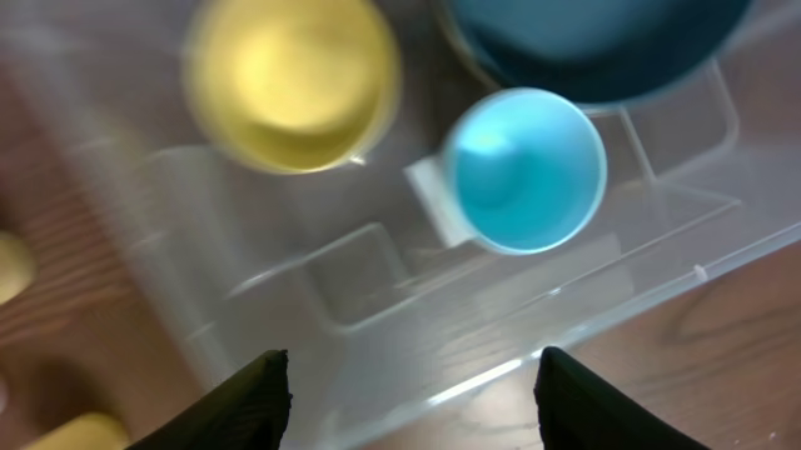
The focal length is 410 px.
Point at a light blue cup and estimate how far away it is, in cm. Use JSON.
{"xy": [523, 145], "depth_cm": 26.2}
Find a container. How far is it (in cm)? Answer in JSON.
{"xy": [302, 264], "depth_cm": 32.8}
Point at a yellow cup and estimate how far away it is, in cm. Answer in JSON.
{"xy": [293, 79], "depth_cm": 28.5}
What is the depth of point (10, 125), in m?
0.317
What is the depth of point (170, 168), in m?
0.319
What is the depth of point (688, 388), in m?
0.337
